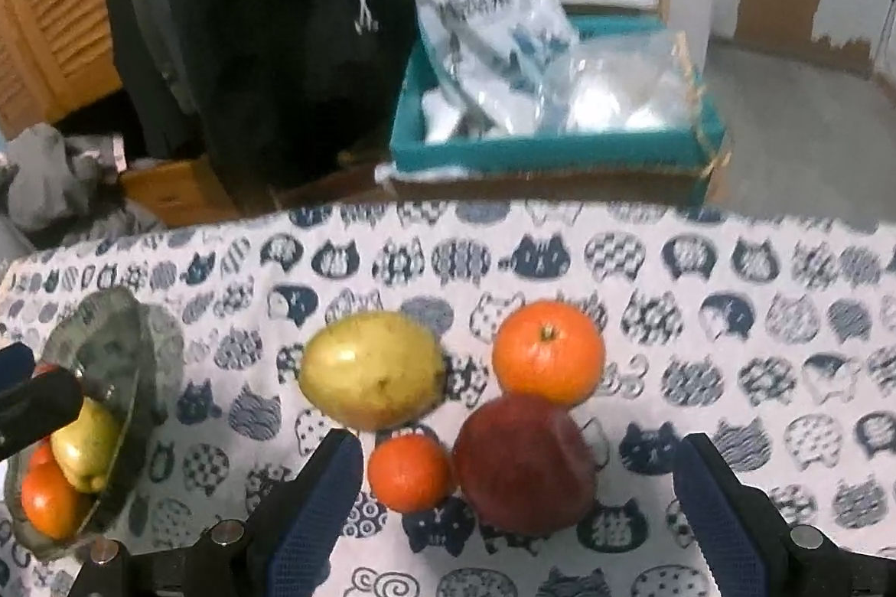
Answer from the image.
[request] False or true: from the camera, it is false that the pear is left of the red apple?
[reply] false
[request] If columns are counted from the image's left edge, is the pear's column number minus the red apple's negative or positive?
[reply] negative
